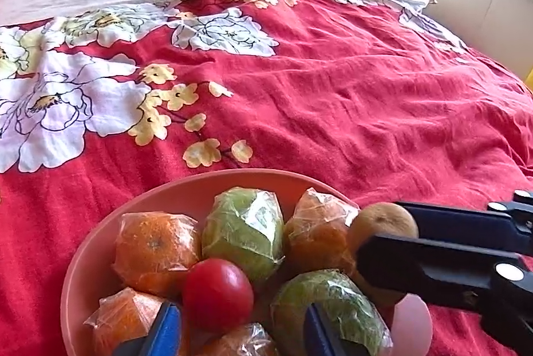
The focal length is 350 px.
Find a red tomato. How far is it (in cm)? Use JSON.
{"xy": [216, 293], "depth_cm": 13.4}
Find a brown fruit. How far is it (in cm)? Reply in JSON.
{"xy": [382, 218], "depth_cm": 11.3}
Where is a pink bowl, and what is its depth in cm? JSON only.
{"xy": [74, 286], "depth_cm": 14.1}
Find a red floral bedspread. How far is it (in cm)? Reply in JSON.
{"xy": [354, 104], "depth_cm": 25.5}
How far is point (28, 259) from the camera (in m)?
0.153
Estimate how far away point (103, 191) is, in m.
0.187
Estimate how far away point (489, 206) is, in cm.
11.2
